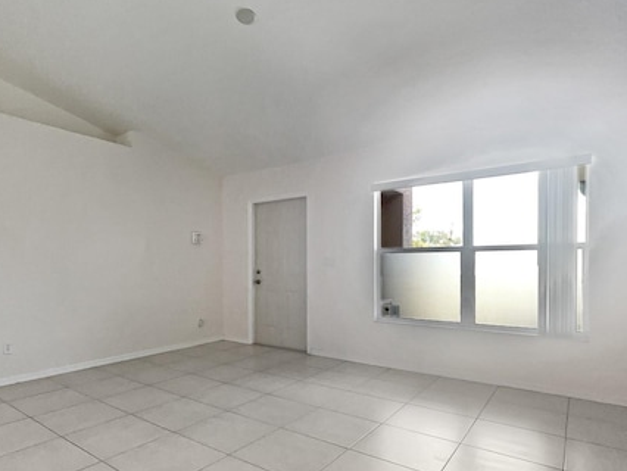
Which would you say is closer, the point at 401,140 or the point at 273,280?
the point at 401,140

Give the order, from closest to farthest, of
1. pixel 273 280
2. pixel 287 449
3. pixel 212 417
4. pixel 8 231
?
pixel 287 449 → pixel 212 417 → pixel 8 231 → pixel 273 280

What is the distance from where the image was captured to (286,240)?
5549 millimetres

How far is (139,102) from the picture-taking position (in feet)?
14.3

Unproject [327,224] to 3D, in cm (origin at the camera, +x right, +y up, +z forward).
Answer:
(14, 11, 509)

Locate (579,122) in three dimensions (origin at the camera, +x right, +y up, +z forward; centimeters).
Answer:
(221, 92, 377)

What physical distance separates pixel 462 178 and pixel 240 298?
11.3ft

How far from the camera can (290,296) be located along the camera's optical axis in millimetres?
5473

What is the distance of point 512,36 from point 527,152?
47.7 inches

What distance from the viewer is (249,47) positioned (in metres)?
3.44

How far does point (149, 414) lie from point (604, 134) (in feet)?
14.4

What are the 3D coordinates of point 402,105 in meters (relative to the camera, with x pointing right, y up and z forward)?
(0.80, 1.21, 4.01)

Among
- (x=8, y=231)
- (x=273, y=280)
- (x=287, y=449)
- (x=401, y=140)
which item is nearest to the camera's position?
(x=287, y=449)

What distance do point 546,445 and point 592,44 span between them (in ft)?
9.06

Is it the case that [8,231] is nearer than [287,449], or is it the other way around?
[287,449]

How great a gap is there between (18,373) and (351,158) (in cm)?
440

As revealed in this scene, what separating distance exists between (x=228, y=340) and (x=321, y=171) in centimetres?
292

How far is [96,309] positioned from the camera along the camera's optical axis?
428 centimetres

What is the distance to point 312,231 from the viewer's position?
17.1ft

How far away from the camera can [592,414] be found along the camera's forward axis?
327 centimetres

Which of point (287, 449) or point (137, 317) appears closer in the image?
point (287, 449)

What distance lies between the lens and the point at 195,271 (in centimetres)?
560

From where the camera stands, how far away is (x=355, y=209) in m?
4.88
